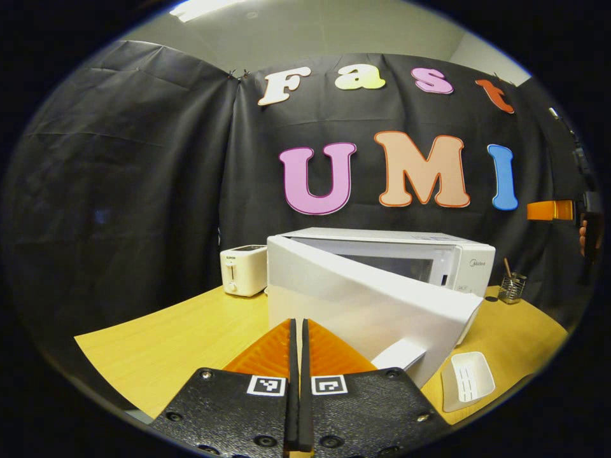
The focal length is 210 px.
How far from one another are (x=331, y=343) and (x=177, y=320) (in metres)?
0.469

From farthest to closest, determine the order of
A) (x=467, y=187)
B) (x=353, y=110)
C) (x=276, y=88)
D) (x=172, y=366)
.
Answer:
(x=276, y=88) → (x=353, y=110) → (x=467, y=187) → (x=172, y=366)

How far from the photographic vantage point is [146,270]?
523 millimetres

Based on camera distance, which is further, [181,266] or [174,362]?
[181,266]

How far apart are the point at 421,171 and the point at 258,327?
2.329 ft

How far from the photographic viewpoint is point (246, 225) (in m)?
0.845

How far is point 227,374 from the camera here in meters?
0.063

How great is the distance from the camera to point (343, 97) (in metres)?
0.669

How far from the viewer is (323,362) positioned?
86 mm

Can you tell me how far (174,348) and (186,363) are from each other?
2.43 inches

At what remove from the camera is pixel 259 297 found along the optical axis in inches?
24.26

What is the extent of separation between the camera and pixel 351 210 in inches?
26.71

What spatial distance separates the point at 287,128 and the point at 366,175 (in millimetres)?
408

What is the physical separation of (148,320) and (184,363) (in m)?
0.217

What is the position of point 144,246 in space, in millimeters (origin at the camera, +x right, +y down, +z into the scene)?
(-536, 63, 525)

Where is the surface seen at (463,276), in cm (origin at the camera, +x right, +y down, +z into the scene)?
(25.4, 8.4, 24.7)

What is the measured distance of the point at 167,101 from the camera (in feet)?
1.682

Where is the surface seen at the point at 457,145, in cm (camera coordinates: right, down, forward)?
(54.8, -34.1, 52.2)

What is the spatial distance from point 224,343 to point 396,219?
0.628 m

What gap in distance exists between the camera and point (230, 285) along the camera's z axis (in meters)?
0.601

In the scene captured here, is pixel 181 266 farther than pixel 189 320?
Yes

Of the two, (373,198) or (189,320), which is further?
(373,198)

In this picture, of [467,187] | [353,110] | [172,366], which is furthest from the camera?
[353,110]
